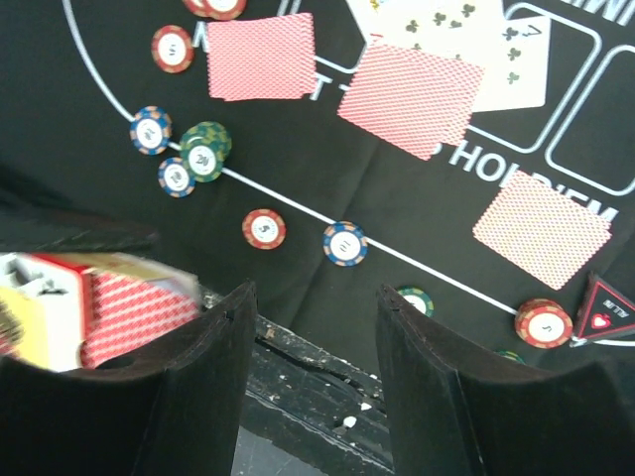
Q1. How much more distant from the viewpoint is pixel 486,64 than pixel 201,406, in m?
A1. About 0.219 metres

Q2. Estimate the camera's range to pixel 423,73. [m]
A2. About 0.313 metres

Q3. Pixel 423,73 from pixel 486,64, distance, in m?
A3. About 0.048 metres

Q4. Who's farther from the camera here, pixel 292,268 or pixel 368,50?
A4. Pixel 292,268

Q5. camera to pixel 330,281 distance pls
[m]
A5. About 0.388 metres

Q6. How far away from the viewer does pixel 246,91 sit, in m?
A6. About 0.351 metres

